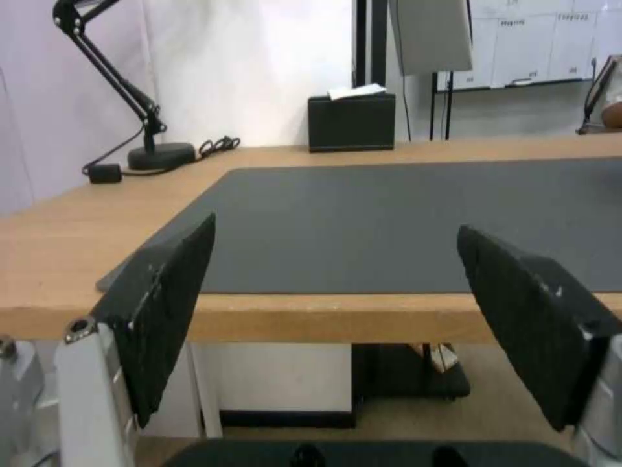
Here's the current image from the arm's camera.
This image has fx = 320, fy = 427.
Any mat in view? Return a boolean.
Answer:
true
